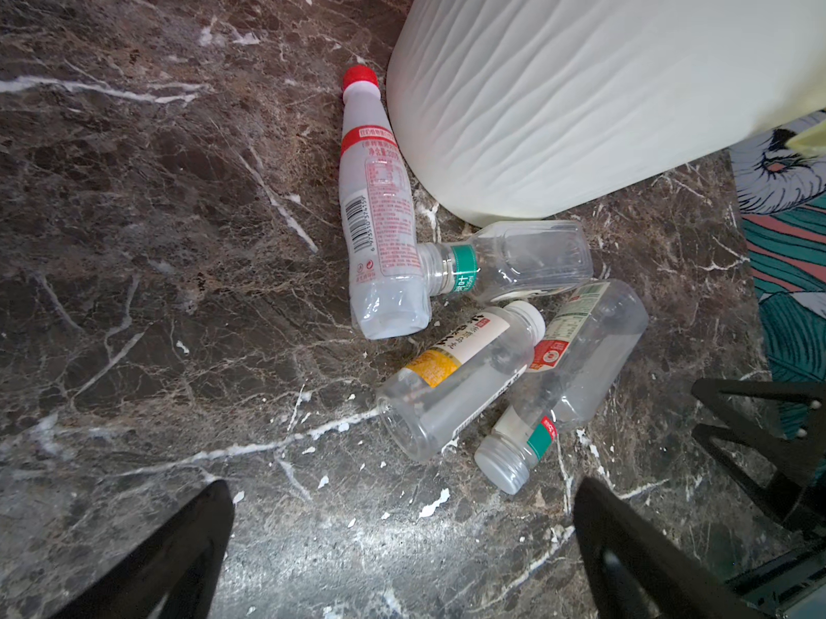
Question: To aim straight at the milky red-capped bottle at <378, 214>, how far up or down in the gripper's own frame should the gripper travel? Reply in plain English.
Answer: To line the gripper up with the milky red-capped bottle at <378, 214> in its own frame, it must move 1.2 inches up.

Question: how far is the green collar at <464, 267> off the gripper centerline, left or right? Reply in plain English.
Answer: Relative to the jaws, the side-to-side position of the green collar at <464, 267> is 2.0 inches right.

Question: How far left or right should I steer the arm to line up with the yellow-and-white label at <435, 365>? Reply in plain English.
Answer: The lateral move that lines the hand up with the yellow-and-white label at <435, 365> is 0.9 inches right.

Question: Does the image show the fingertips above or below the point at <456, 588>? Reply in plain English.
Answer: The fingertips appear above the point at <456, 588> in the image.

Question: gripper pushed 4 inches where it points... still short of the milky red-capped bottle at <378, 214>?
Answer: yes

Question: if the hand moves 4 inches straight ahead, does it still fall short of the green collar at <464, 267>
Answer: yes

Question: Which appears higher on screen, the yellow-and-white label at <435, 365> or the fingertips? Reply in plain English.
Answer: In the camera image, the yellow-and-white label at <435, 365> appears higher than the fingertips.

